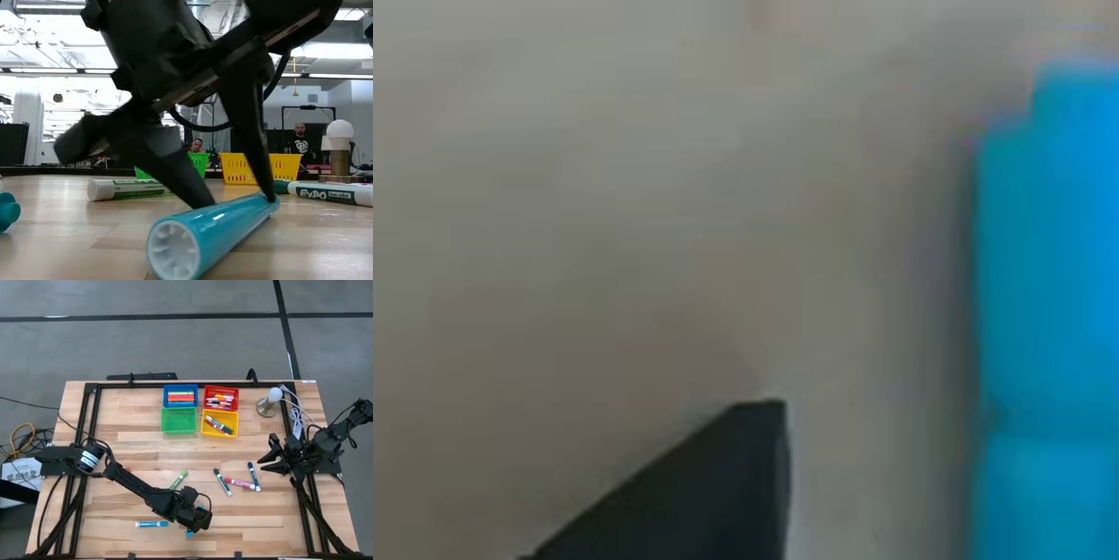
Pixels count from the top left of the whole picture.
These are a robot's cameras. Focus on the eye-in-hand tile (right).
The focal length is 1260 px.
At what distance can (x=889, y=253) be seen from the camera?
0.100m

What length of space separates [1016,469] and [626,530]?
32 mm

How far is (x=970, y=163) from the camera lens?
0.101 meters

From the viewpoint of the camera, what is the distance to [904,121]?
0.324 ft

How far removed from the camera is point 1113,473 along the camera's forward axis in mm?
94

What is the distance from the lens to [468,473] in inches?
3.62

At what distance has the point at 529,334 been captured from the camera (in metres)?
0.092

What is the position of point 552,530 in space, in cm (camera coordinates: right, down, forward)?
(-1.4, 1.9, 9.5)

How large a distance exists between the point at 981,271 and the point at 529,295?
3.4cm

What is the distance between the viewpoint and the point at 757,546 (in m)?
0.089

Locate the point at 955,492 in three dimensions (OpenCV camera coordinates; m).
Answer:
(0.018, 0.018, 0.108)

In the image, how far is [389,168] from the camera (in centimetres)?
8.6

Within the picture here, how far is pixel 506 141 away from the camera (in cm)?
8.8

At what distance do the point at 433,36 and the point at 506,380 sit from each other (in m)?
0.025

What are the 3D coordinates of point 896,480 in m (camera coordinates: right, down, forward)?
(0.013, 0.017, 0.105)
